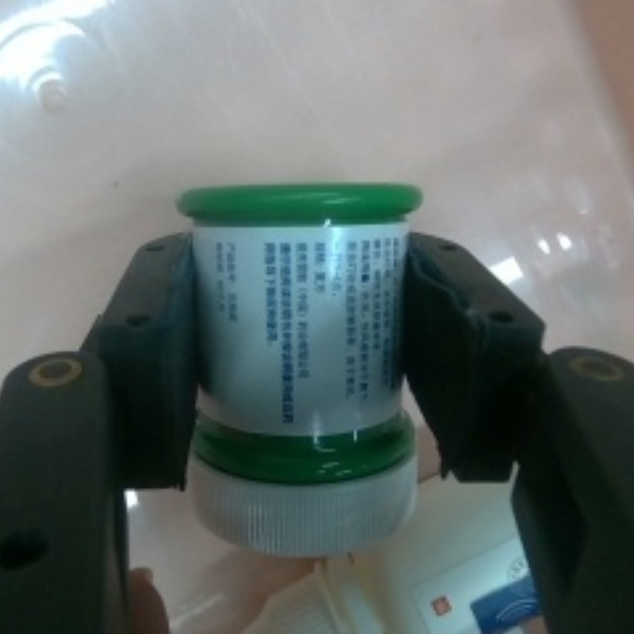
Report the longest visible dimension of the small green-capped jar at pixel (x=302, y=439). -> about 5.5 cm
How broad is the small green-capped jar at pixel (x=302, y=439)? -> about 3.1 cm
